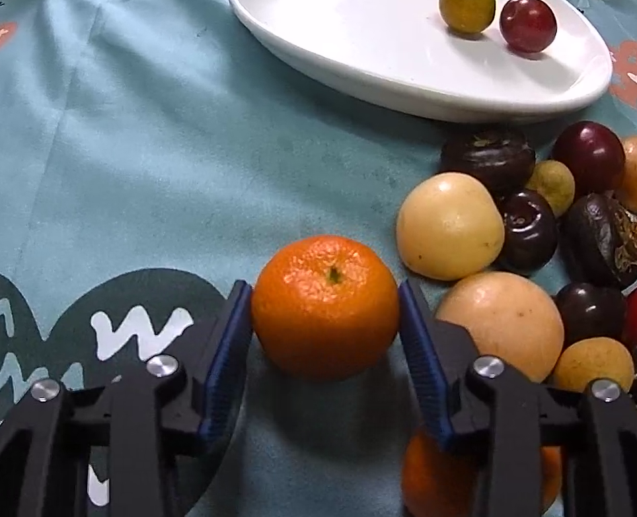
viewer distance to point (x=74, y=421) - 3in
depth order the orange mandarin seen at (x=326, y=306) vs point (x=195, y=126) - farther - Point (x=195, y=126)
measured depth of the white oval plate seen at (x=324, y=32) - 9in
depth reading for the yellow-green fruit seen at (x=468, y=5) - 8in
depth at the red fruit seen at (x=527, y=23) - 8in
